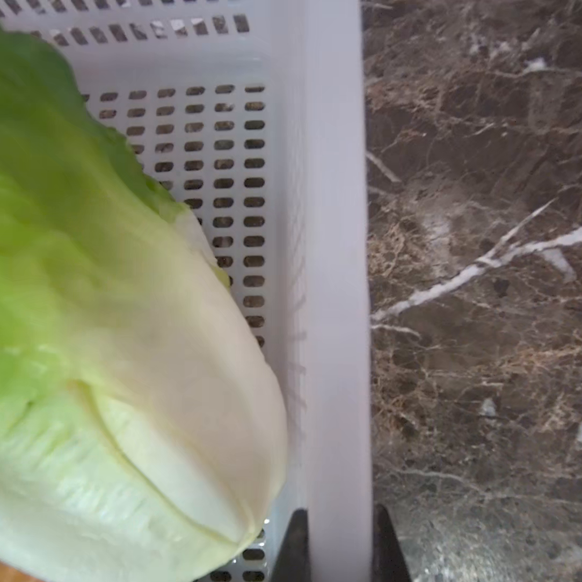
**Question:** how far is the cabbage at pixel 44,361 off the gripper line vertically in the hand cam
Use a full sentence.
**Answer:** From the hand camera's perspective, the cabbage at pixel 44,361 is offset from the gripper centerline by 1.9 in up.

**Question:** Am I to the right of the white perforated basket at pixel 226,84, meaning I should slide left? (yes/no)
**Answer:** Yes.

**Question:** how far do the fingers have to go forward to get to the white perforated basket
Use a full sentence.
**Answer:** The white perforated basket lies ahead of the gripper tips, along the gripper axis, by 5.6 in.

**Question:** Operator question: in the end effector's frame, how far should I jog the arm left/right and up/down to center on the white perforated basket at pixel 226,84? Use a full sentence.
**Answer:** The sideways and vertical offset from the gripper's axis to the white perforated basket at pixel 226,84 is 2.0 in left and 4.1 in up.

